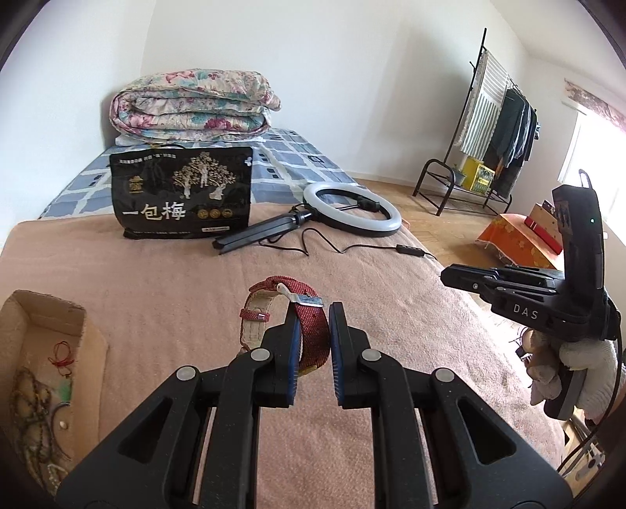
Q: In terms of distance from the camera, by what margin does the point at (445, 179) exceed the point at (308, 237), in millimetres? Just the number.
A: 1303
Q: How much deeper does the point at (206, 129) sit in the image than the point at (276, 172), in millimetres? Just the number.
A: 112
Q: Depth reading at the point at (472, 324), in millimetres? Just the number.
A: 351
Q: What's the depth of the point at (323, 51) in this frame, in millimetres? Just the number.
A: 1165
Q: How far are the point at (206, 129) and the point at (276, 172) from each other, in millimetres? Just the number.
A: 426
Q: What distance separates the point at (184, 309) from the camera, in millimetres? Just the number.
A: 261
